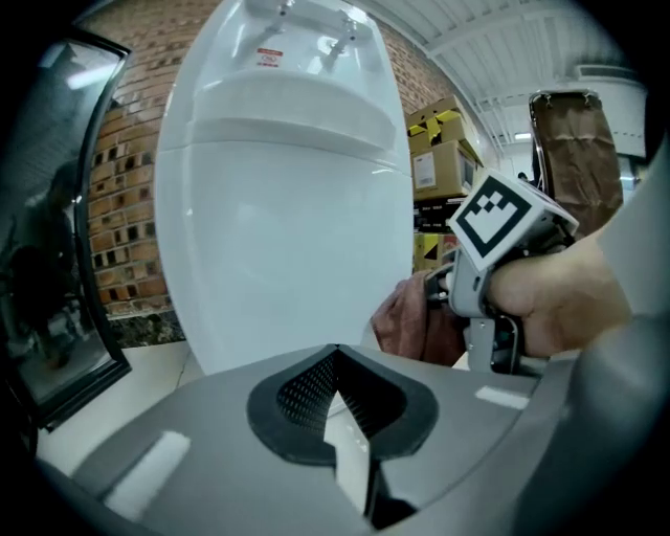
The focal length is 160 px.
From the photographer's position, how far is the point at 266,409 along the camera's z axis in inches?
1.66

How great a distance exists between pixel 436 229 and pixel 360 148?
631 millimetres

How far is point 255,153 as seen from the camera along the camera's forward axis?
10.4 cm

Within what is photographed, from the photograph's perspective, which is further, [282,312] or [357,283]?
[357,283]

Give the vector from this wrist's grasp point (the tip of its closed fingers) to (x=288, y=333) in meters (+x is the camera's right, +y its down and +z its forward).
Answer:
(-0.055, 0.014, 0.043)

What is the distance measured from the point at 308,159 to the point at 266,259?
97mm

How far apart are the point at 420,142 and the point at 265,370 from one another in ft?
2.947

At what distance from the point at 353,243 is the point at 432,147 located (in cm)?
71.0

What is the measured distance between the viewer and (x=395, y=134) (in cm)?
17.1

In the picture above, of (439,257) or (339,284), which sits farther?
(439,257)

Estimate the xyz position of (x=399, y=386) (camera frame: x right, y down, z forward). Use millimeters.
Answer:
(28, 51, 55)

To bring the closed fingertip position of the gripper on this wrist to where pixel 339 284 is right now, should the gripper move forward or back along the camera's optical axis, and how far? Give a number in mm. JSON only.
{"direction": "forward", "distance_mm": 61}

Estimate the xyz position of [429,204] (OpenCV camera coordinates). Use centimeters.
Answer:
(42.8, -28.6, 61.4)

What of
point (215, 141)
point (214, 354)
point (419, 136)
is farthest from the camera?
point (419, 136)

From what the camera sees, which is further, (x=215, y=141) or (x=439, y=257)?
(x=439, y=257)

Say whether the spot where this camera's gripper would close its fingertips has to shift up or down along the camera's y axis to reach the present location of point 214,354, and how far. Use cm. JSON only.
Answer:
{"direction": "down", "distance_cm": 2.8}

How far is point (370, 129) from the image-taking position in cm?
14.9

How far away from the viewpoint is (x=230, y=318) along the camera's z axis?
0.398ft

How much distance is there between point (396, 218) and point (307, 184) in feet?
0.411

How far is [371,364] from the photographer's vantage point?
0.249 feet

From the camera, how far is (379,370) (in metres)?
0.070

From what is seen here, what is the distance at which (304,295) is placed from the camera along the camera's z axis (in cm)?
15.3

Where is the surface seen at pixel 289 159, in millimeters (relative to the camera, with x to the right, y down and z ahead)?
(-38, -94, 118)

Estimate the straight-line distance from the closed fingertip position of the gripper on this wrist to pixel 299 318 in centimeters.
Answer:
6.3

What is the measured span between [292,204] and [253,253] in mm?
53

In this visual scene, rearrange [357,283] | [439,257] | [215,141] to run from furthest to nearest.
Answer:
[439,257], [357,283], [215,141]

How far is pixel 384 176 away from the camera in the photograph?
0.173 metres
